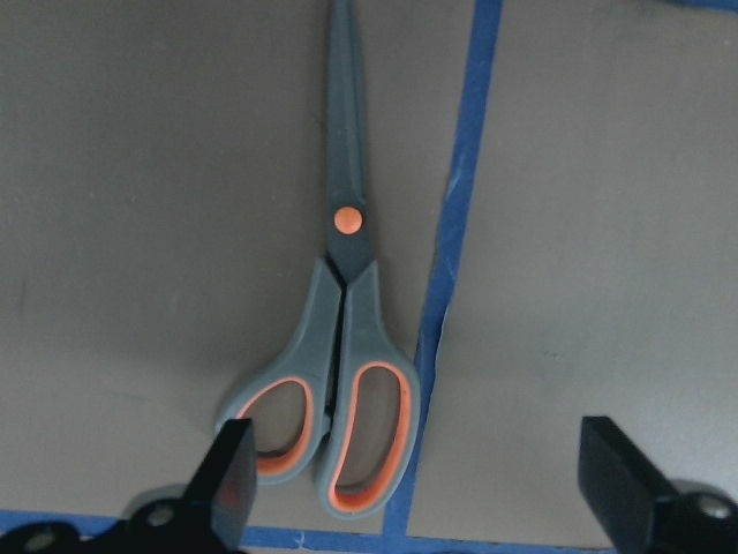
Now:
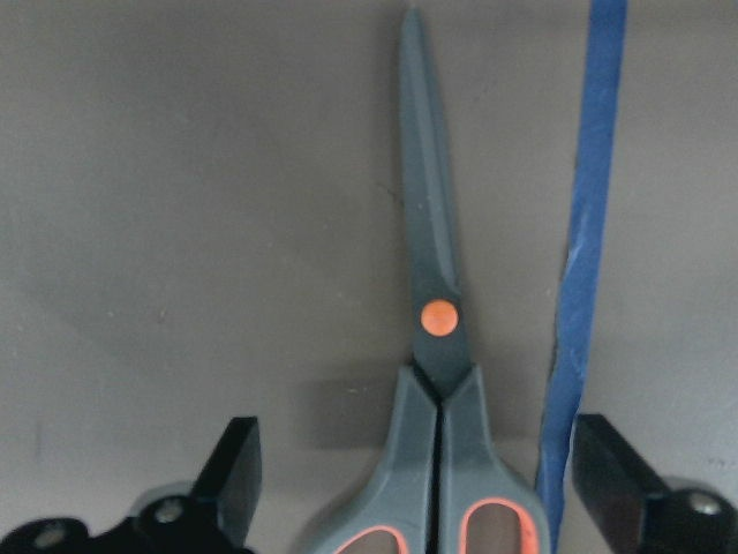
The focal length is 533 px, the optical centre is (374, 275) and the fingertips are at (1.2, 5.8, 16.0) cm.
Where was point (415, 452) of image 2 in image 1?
[323, 322]
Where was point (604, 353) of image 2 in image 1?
[472, 261]
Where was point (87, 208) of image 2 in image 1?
[79, 109]
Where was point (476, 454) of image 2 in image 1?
[369, 327]
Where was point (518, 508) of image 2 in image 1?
[397, 371]
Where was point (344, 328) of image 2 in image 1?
[276, 224]
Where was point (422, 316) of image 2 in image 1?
[335, 218]
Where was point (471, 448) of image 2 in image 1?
[365, 322]
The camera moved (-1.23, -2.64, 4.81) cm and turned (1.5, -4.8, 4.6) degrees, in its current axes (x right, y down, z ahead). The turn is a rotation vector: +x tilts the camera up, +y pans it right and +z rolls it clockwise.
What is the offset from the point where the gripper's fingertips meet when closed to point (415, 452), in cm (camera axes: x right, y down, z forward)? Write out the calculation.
In image 1: (323, 322)
Lens distortion: small
Without the rotation = (323, 322) rotated by (-1.5, 4.8, -4.6) degrees = (372, 338)
Parallax in y = 338 - 452 = -114 px
Pixels from centre = 338 - 275 = 63 px
Depth = (focal length * move down - pixels from centre * move ahead) / parallax = (533 * (-2.64) - 63 * 4.81) / (-114) = (-1407.12 - 303.03) / (-114) = -1710.15 / (-114) = 15.0 cm
Right of the camera = (x - centre x) * depth / focal length = (415 - 374) * 15.0 / 533 = 1.2 cm
Down from the camera = (y - centre y) * depth / focal length = (452 - 275) * 15.0 / 533 = 5.0 cm
Offset = (right, down, depth) - fingertips = (1.2, 5.0, 15.0) - (1.2, 5.8, 16.0) = (0.0, -0.8, -1.0) cm
Between the fingers? yes
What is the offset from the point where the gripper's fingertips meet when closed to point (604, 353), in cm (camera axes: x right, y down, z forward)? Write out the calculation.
In image 1: (472, 261)
Lens distortion: small
Without the rotation = (472, 261) rotated by (-1.5, 4.8, -4.6) degrees = (518, 265)
Parallax in y = 265 - 353 = -88 px
Pixels from centre = 265 - 275 = -10 px
Depth = (focal length * move down - pixels from centre * move ahead) / parallax = (533 * (-2.64) - (-10) * 4.81) / (-88) = (-1407.12 - (-48.1)) / (-88) = -1359.02 / (-88) = 15.4 cm
Right of the camera = (x - centre x) * depth / focal length = (604 - 374) * 15.4 / 533 = 6.6 cm
Down from the camera = (y - centre y) * depth / focal length = (353 - 275) * 15.4 / 533 = 2.3 cm
Offset = (right, down, depth) - fingertips = (6.6, 2.3, 15.4) - (1.2, 5.8, 16.0) = (5.4, -3.5, -0.6) cm
Between the fingers? no
